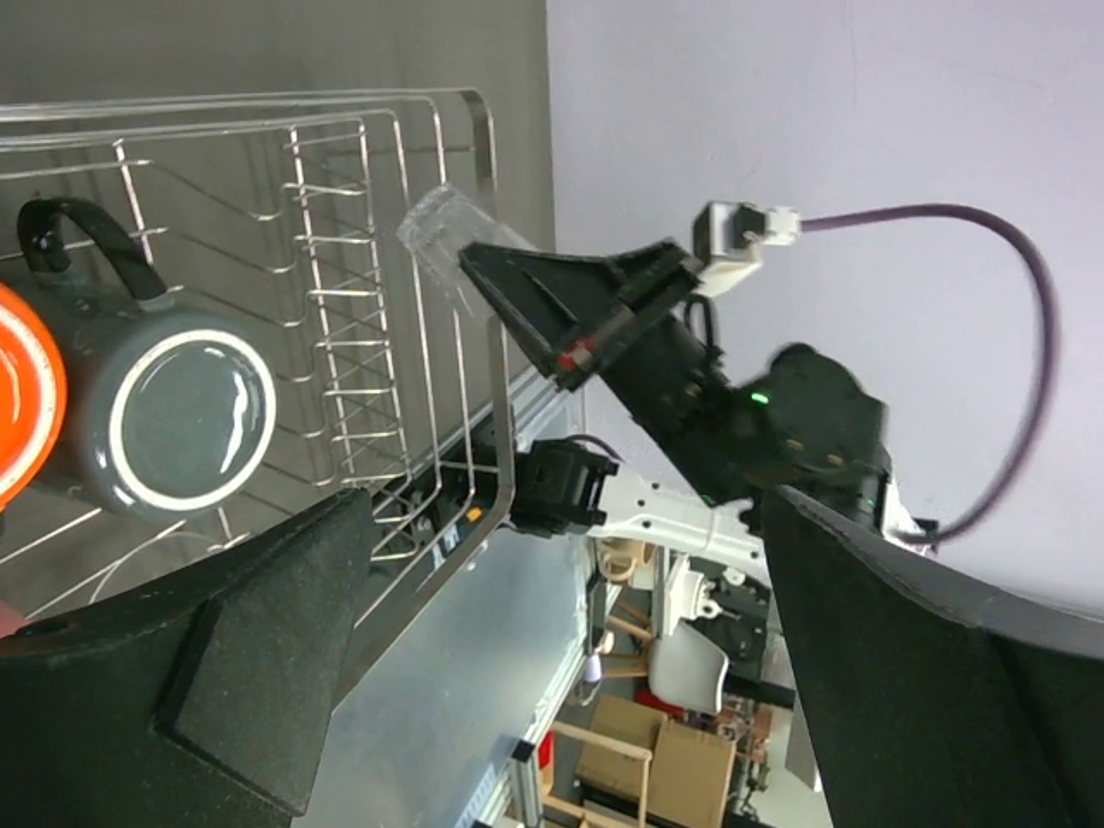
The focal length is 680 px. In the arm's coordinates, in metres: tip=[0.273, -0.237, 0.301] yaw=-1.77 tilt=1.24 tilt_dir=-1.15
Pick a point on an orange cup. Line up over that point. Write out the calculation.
Orange cup: pixel (31, 371)
Where the gripper would land: (64, 416)
Error right in the image ≈ -0.010 m
Error up in the image ≈ 0.018 m
Image right, in the arm's axes = (cos(yaw), sin(yaw)) = (cos(-1.77), sin(-1.77)) = (-0.198, -0.980)
Image up, in the arm's axes = (-sin(yaw), cos(yaw)) = (0.980, -0.198)
Move = error right × image right + error up × image up = -0.010 × (-0.198, -0.980) + 0.018 × (0.980, -0.198) = (0.020, 0.006) m
New position = tip + move = (0.273, -0.237) + (0.020, 0.006) = (0.293, -0.231) m
Distance to move = √(0.020² + 0.006²) = 0.021 m
Already lined up (within 0.02 m)? 0.021 ≥ 0.02, so no
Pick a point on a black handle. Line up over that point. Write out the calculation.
Black handle: pixel (40, 216)
Where the gripper would land: (64, 416)
Error right in the image ≈ 0.039 m (measured parallel to the ground, though from here the point appears left of the landing spot)
Error up in the image ≈ 0.064 m
Image right, in the arm's axes = (cos(yaw), sin(yaw)) = (cos(-1.77), sin(-1.77)) = (-0.198, -0.980)
Image up, in the arm's axes = (-sin(yaw), cos(yaw)) = (0.980, -0.198)
Move = error right × image right + error up × image up = 0.039 × (-0.198, -0.980) + 0.064 × (0.980, -0.198) = (0.055, -0.051) m
New position = tip + move = (0.273, -0.237) + (0.055, -0.051) = (0.328, -0.288) m
Distance to move = √(0.055² + (-0.051)²) = 0.075 m
Already lined up (within 0.02 m)? 0.075 ≥ 0.02, so no
